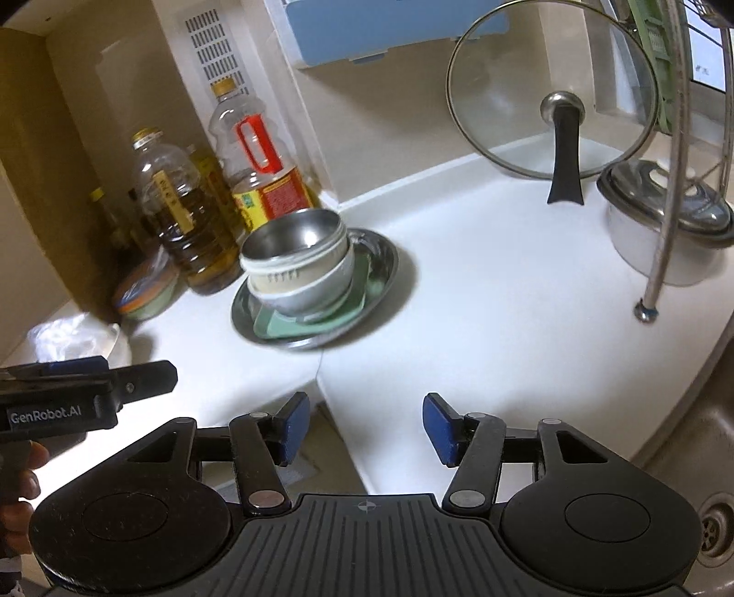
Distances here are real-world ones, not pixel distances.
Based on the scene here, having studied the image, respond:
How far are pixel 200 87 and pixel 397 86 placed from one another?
36.2 cm

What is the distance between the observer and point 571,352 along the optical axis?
0.27 m

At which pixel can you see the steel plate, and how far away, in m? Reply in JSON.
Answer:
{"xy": [386, 257], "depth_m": 0.392}

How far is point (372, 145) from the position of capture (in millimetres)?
440

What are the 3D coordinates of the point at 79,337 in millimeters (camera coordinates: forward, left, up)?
(365, 409, -28)

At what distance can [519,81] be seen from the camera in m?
0.45

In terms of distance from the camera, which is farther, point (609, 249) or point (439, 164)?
point (439, 164)

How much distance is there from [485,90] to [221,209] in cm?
49.3

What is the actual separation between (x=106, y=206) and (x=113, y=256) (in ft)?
0.36

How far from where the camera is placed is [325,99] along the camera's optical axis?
37.8 centimetres

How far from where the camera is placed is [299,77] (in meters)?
0.35

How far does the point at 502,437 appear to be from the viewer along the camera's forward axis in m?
0.08

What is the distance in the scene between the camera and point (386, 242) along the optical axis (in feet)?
1.34

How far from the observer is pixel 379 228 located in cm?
50.3

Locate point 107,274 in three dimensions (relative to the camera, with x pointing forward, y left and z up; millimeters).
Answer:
(532, 506, 87)

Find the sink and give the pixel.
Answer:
[688,436]

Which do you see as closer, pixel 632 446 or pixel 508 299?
pixel 632 446

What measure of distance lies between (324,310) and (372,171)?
23.5cm

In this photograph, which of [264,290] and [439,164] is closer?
[264,290]
